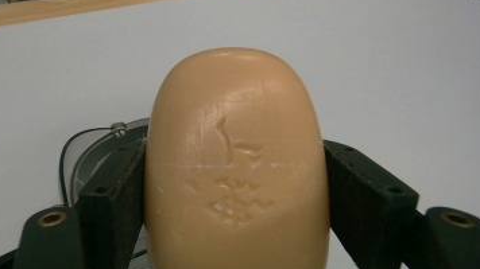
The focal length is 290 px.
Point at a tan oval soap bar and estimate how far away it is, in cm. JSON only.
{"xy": [237, 219], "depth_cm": 7.3}
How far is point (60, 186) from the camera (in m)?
0.22
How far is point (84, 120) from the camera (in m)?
0.25
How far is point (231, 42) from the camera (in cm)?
32.8
